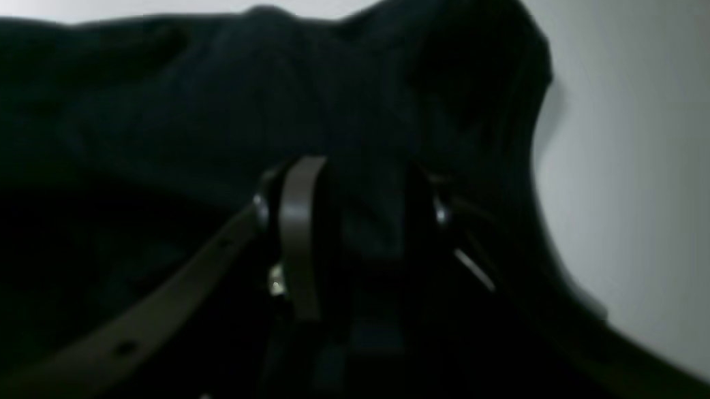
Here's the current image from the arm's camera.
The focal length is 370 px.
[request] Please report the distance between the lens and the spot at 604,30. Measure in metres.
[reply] 0.290
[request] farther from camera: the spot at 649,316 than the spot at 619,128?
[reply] no
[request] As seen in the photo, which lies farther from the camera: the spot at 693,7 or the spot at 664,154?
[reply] spot at 693,7
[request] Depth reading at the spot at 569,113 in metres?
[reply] 0.259
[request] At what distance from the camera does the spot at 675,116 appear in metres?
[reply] 0.283
